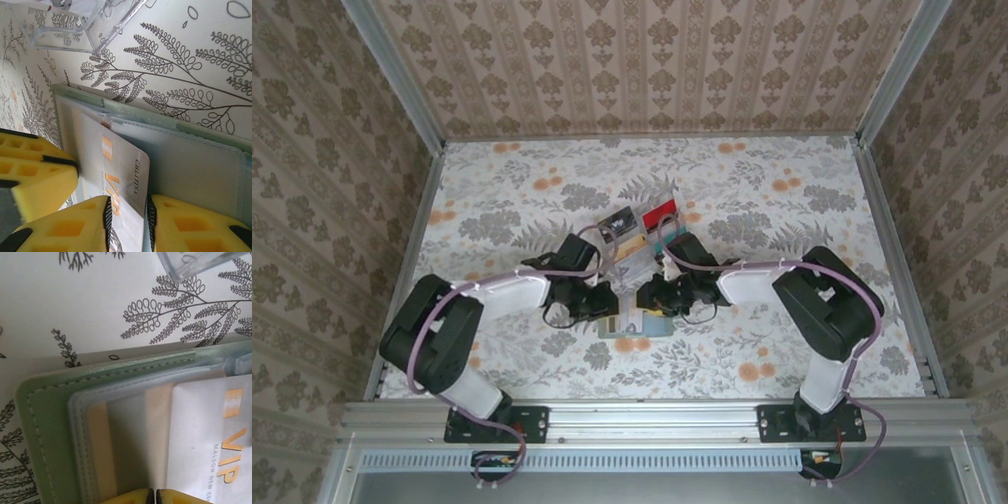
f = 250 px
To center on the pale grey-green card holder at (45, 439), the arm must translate left.
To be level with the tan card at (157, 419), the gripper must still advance 0.3 inches.
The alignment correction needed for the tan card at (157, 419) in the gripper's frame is 0.0 inches to the right and 1.2 inches up.
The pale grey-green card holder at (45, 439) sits 2.9 inches from the camera.
